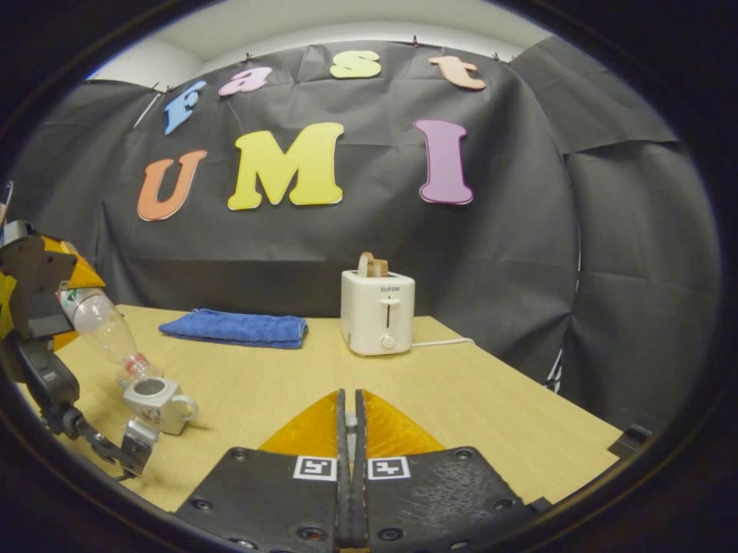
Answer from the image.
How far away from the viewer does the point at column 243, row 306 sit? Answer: 67.0 centimeters
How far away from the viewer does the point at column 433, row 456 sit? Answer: 6.6 centimeters
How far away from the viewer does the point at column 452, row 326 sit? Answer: 68.1 centimeters
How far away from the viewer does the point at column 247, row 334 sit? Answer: 47.7 centimeters
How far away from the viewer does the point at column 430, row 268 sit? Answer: 67.8 centimeters
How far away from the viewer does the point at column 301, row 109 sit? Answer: 63.0 centimeters
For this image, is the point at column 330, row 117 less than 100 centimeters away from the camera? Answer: yep
